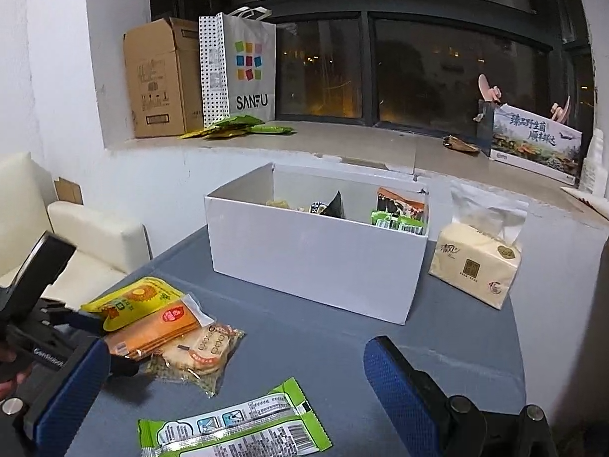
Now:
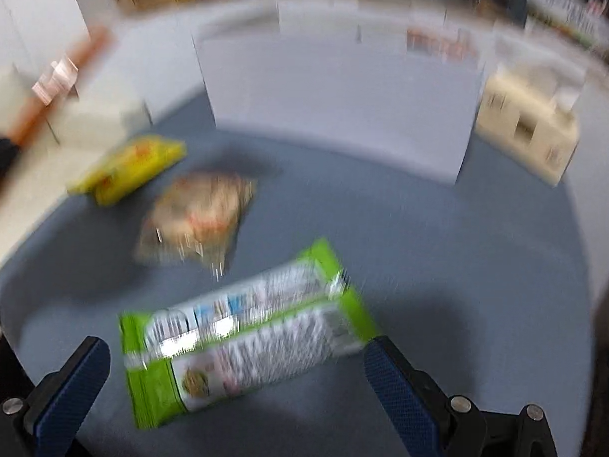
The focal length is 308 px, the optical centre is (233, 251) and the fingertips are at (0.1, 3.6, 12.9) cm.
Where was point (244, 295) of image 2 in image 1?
[234, 415]
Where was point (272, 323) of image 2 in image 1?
[253, 432]
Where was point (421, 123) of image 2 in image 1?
[376, 282]
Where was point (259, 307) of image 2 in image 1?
[245, 423]
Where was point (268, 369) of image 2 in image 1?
out of view
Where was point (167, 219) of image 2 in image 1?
[174, 353]
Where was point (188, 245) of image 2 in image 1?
[190, 374]
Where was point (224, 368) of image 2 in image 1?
out of view
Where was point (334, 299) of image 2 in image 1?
[299, 419]
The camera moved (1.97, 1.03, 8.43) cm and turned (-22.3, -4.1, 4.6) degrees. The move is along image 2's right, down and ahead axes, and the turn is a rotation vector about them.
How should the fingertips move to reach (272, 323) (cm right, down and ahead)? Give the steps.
In image 1: (253, 432)
Lens distortion: too large to triangulate
Estimated depth ~ 17.5 cm
Right of the camera = (x - centre x) * depth / focal length = (272 - 233) * 17.5 / 308 = 2.2 cm
Down from the camera = (y - centre y) * depth / focal length = (323 - 251) * 17.5 / 308 = 4.1 cm
Offset = (right, down, depth) - fingertips = (2.2, 4.1, 17.5) - (0.1, 3.6, 12.9) = (2.1, 0.5, 4.6) cm
Is that point where the fingertips would close? no
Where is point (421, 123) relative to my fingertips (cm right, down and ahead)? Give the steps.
In image 1: (376, 282)
Lens distortion: too large to triangulate
Estimated depth ~ 21.0 cm
Right of the camera ~ 16.0 cm
Down from the camera ~ -10.9 cm
Offset = (right, down, depth) - fingertips = (16.0, -10.9, 21.0) - (0.1, 3.6, 12.9) = (15.9, -14.5, 8.1) cm
Is that point where the fingertips would close? no
